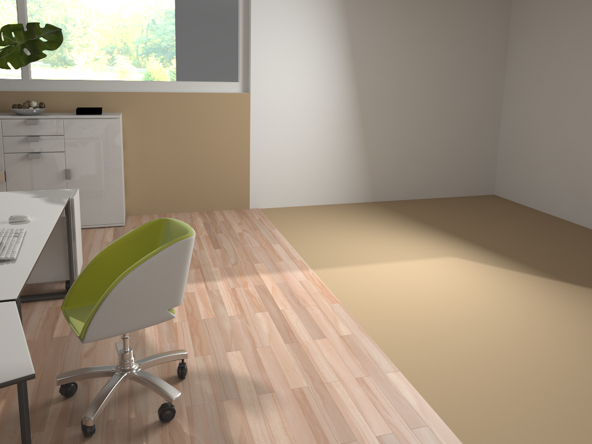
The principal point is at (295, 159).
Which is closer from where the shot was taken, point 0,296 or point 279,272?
point 0,296

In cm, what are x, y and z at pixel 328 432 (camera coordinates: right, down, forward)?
(14, 119, 222)

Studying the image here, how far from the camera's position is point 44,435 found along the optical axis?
2166 millimetres

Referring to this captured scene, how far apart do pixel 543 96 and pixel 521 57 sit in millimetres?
624

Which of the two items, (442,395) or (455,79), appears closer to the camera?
(442,395)

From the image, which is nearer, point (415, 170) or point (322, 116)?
point (322, 116)

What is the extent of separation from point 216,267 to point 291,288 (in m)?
0.70

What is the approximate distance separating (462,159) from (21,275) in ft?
18.0

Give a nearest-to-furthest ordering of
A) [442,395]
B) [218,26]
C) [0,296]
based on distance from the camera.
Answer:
1. [0,296]
2. [442,395]
3. [218,26]

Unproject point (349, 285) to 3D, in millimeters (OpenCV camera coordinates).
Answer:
(396, 934, 3764)

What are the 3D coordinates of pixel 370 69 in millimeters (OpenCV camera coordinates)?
(862, -1045, 5906)

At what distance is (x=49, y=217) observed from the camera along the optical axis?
115 inches

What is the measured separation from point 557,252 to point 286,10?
3589mm

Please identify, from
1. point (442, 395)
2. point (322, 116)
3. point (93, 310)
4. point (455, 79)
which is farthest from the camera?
point (455, 79)

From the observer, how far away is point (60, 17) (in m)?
4.98

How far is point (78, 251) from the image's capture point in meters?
3.58

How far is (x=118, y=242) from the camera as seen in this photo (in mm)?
2445

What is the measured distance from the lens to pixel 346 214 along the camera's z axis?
565cm

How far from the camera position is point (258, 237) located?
4.79m

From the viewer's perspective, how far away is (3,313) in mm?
1780

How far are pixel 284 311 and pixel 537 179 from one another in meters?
4.03

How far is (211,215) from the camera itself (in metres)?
5.45

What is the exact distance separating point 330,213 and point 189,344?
2.97 meters
